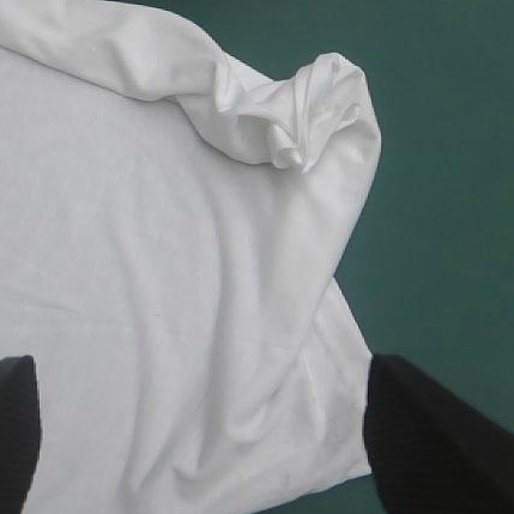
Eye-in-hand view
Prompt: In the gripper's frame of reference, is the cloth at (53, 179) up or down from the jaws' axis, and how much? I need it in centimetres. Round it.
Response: You'd move 4 centimetres down.

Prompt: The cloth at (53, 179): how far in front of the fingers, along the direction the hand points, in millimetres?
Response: Estimated 325 millimetres.

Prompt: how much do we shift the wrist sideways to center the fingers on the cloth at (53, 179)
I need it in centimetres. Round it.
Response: About 11 centimetres left.

